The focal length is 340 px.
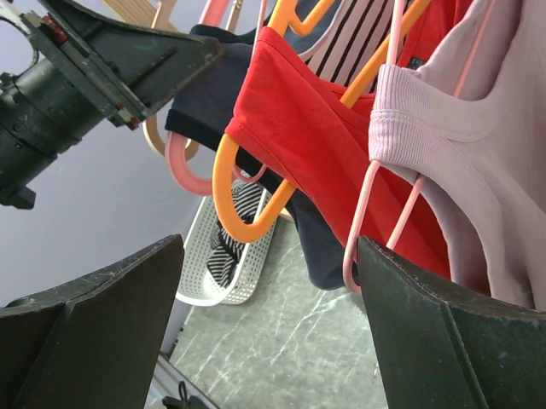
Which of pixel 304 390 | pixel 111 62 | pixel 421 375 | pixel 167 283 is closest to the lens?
pixel 421 375

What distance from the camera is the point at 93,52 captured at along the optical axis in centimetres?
21.8

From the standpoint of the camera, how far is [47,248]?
681 mm

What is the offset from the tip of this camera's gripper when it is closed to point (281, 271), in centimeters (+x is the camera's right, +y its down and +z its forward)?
(0.8, 13.0, 57.4)

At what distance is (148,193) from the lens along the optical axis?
2.680 ft

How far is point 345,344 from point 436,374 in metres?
0.525

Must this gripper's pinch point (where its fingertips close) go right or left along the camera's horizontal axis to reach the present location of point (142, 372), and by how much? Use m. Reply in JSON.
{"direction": "left", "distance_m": 0.039}

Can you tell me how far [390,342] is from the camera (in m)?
0.103

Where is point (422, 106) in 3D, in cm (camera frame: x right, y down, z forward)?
(7.3, -4.9, 16.9)

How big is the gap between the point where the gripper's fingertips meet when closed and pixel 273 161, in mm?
81

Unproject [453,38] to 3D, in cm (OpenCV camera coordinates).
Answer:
(10.2, -9.7, 19.5)

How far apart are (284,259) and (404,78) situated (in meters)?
0.600

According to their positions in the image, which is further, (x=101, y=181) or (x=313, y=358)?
(x=101, y=181)

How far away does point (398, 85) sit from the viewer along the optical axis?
16.3 centimetres

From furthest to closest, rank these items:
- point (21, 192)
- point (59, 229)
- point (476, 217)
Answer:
point (59, 229)
point (21, 192)
point (476, 217)

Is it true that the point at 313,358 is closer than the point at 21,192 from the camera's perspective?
No

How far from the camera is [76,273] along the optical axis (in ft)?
2.362

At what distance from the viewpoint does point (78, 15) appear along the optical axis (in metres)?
0.215

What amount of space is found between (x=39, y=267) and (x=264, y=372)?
0.501 meters

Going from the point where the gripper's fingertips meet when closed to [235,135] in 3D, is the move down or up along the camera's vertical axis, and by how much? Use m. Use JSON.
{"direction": "up", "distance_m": 0.060}

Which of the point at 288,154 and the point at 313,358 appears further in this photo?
the point at 313,358

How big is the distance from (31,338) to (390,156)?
0.147m

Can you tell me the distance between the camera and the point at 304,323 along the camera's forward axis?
2.045 ft

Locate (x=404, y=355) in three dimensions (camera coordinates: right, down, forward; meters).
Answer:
(0.034, 0.042, 0.091)

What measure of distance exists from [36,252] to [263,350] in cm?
49.8

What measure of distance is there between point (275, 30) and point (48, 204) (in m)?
0.676

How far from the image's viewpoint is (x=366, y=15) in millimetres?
321
